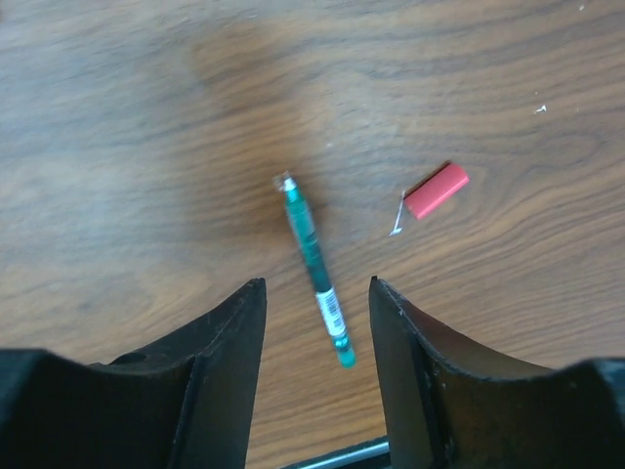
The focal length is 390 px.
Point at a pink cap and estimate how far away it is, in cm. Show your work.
Pixel: (443, 185)
Opposite edges: (410, 211), (463, 169)
Apparent span = sqrt((463 - 410)^2 + (211 - 169)^2) = 68 px
Physical span ≈ 3.1 cm
Distance = focal length * physical span / apparent span = 390 * 3.1 / 68 = 17.8 cm
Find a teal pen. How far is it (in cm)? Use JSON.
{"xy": [298, 212], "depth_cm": 17.3}
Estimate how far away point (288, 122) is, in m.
0.163
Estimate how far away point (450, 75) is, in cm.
16.6
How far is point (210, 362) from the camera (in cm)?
7.4
